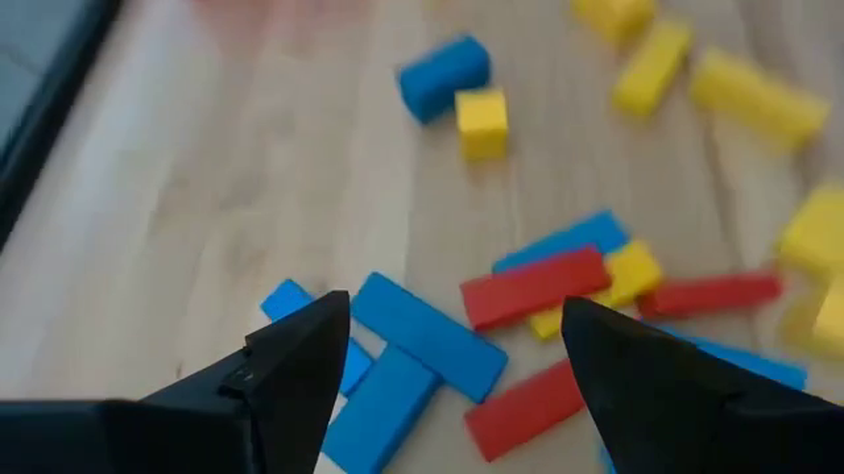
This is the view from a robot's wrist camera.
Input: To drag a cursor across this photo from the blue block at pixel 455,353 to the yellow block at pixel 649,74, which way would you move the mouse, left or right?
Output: Right
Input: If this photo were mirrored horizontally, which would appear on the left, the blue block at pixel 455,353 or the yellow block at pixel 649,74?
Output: The yellow block
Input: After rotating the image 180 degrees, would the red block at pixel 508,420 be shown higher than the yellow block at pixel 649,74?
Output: Yes
